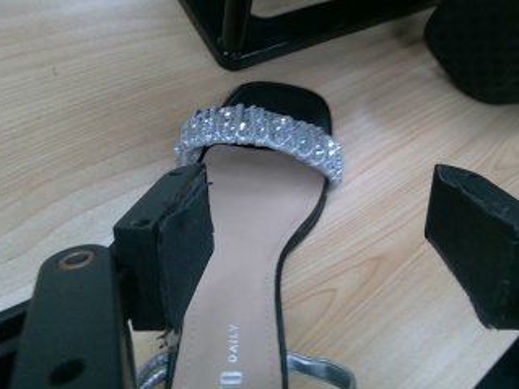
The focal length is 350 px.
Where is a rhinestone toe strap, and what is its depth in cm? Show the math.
Location: (233, 124)
Opposite edges: (181, 129), (340, 154)
Span in the image = √((340 − 181)² + (154 − 129)²) = 161 px
Physical span ≈ 9.8 cm
Depth = focal length × physical span ÷ span in the image = 350 × 9.8 ÷ 161 = 21.3 cm
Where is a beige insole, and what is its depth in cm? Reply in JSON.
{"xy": [266, 189], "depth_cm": 23.0}
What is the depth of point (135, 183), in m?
0.211
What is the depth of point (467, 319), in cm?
24.1
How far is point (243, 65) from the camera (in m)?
0.256
